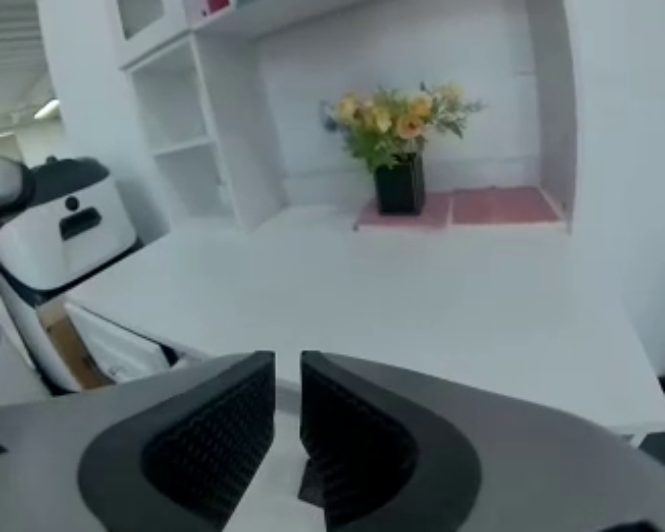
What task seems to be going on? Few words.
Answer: Unclear; the empty gripper is facing a counter
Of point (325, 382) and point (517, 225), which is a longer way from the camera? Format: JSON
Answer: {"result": "point (517, 225)"}
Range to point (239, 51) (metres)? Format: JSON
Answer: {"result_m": 0.643}
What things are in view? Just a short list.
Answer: flowers in a black vase, pink mats, white counter, shelves, white and black machine, gripper jaws
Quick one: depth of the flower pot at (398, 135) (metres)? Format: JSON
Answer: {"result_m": 0.451}
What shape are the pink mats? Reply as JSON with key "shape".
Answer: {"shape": "rectangular"}
